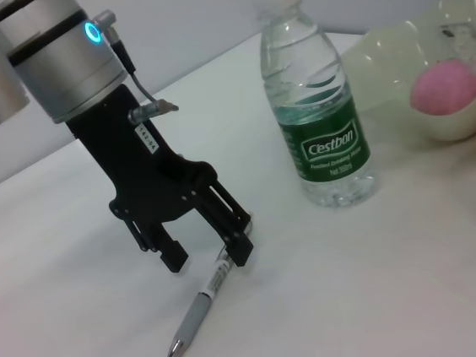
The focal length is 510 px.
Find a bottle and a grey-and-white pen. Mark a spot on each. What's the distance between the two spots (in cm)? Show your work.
Bottle: at (320, 129), depth: about 36.4 cm
Grey-and-white pen: at (201, 307), depth: about 35.9 cm
Offset across the image: about 15.1 cm
Depth offset = 36.4 - 35.9 = 0.5 cm
Straight-line distance = sqrt(offset across the image^2 + depth offset^2) = sqrt(15.1^2 + 0.5^2) = 15.1 cm
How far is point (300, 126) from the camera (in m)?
0.367
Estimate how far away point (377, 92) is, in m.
0.506
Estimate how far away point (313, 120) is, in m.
0.361
